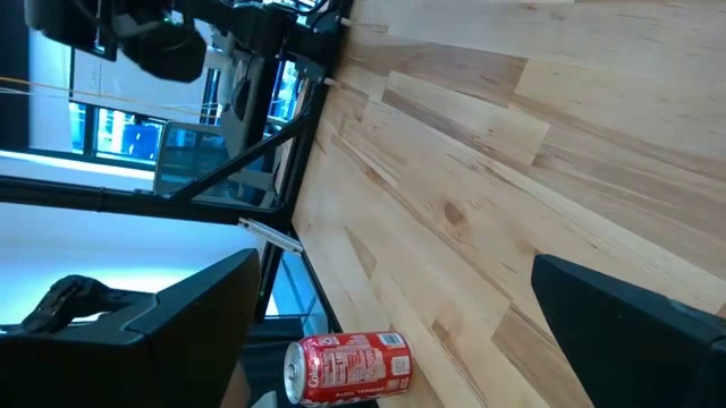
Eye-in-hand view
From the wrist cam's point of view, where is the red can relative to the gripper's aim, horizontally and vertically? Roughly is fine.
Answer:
Left: 3 centimeters and down: 21 centimeters
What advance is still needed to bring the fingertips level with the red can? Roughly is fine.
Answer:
17 centimeters
